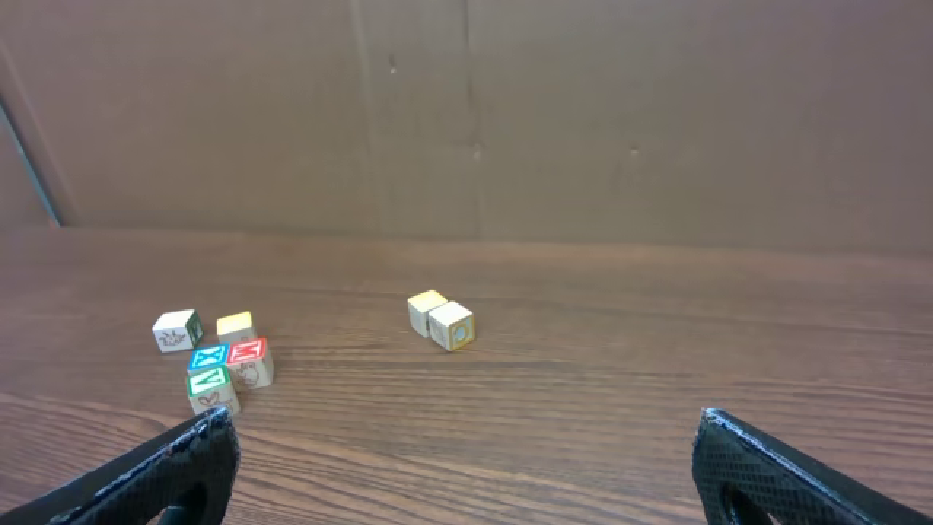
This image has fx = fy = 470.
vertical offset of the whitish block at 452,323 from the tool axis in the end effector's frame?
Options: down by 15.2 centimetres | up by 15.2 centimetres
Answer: down by 15.2 centimetres
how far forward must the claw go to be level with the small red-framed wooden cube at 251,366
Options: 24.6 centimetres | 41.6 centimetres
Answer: 24.6 centimetres
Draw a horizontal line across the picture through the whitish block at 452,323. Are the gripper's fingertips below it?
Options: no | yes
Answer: yes
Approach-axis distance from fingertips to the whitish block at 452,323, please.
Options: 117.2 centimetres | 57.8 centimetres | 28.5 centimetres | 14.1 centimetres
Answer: 28.5 centimetres
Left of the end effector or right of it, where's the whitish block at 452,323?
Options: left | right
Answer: left
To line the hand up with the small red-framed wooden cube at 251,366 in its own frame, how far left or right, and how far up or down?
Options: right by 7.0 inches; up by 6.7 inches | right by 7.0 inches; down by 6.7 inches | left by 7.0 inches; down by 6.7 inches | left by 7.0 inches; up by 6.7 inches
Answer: left by 7.0 inches; down by 6.7 inches
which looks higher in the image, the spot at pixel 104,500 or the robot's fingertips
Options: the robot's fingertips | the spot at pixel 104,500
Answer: the robot's fingertips
